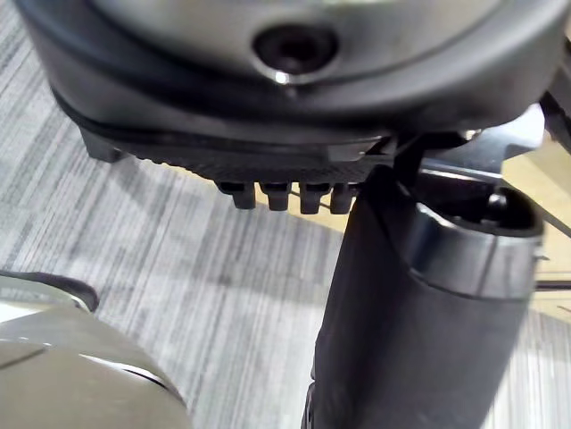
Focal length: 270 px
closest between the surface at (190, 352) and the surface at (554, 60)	the surface at (554, 60)
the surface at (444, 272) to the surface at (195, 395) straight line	0.639 metres
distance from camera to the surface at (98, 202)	0.507 metres
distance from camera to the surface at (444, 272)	0.047 metres
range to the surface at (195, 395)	0.541 metres
